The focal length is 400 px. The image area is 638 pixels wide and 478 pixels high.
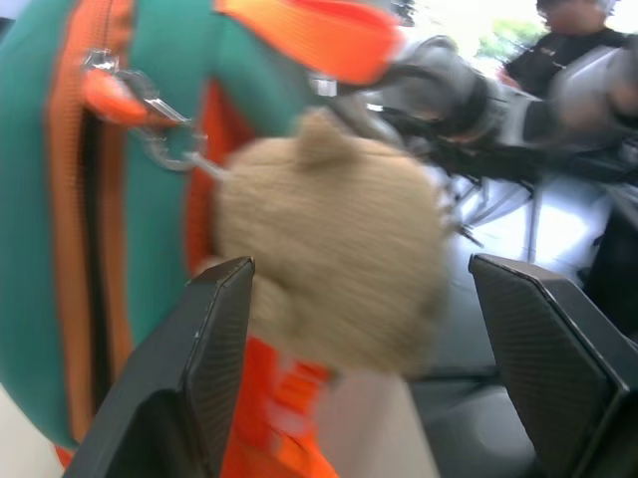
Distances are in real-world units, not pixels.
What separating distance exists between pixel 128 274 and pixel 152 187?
27 mm

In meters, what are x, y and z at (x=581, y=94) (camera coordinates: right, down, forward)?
(0.203, -0.113, 0.299)

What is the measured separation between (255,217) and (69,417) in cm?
8.8

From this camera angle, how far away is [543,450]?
0.072 m

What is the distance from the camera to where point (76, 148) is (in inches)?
4.23

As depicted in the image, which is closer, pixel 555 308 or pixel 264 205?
pixel 555 308

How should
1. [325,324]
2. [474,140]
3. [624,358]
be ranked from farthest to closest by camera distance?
[474,140] > [325,324] > [624,358]

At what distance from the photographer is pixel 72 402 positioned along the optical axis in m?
0.120

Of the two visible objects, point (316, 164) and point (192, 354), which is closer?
point (192, 354)

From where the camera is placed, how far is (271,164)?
0.110 metres

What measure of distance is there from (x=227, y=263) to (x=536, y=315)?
6.9cm

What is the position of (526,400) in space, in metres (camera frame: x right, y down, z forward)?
(0.041, 0.032, 0.077)

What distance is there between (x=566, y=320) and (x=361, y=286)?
0.045 m

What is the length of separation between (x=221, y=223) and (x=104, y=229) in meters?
0.034

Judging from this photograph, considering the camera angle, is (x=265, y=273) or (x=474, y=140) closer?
(x=265, y=273)

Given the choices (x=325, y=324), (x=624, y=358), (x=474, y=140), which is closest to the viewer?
(x=624, y=358)

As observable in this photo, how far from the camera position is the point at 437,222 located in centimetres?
10.9

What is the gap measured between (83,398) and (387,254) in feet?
0.339

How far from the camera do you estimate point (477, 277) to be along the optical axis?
0.339 feet

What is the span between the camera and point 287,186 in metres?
0.106

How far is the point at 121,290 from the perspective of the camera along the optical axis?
0.116m

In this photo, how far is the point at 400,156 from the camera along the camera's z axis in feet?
0.372

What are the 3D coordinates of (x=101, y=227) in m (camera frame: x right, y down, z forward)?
(-0.065, -0.004, 0.116)
